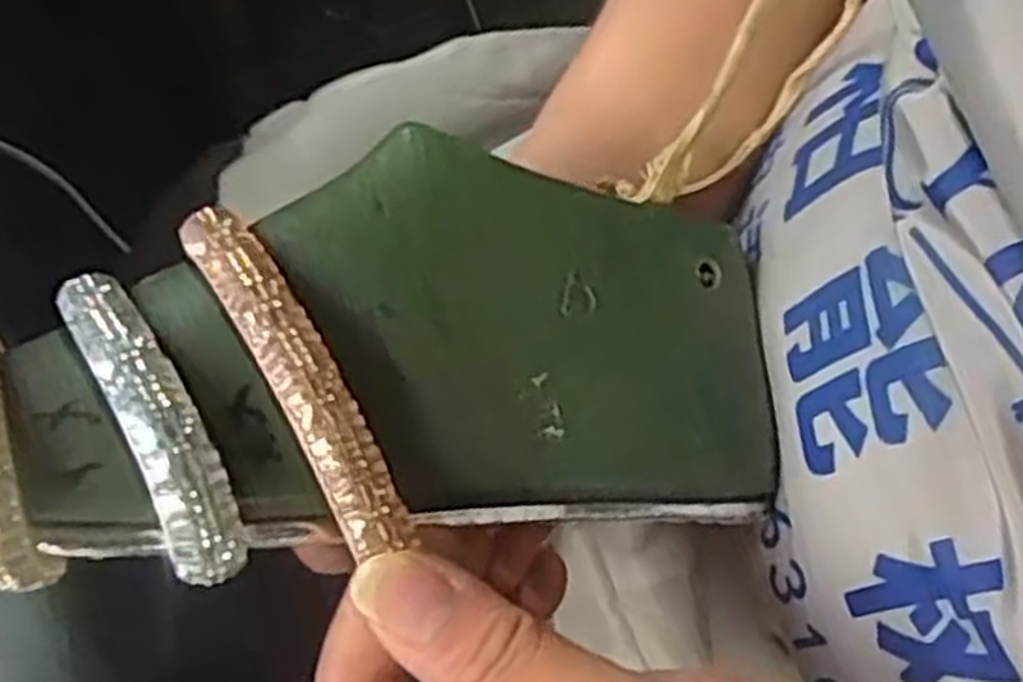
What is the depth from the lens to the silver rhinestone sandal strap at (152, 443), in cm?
19.3
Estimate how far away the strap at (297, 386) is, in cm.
20.3
